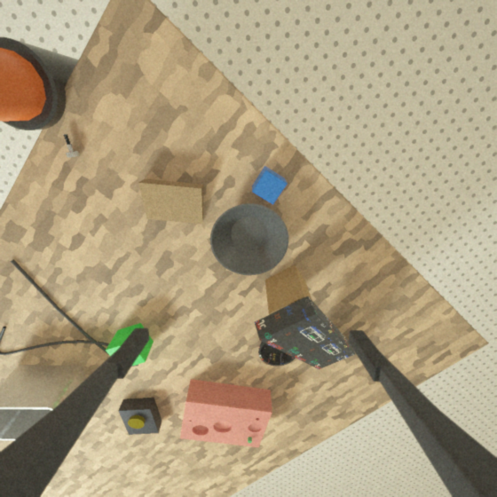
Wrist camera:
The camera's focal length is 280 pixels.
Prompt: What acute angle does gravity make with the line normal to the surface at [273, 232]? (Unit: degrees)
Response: 46

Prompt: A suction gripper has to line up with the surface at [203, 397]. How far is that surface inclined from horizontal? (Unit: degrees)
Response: 90

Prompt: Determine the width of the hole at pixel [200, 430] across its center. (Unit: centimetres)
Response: 3.2

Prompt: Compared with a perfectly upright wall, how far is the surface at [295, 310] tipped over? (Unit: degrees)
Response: 28

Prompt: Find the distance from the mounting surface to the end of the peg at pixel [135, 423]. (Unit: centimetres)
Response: 0.7

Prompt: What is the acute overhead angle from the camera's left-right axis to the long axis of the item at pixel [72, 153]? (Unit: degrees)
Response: 83

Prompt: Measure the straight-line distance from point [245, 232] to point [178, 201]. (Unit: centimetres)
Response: 10.2

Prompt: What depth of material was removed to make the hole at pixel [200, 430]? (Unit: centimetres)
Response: 1.0

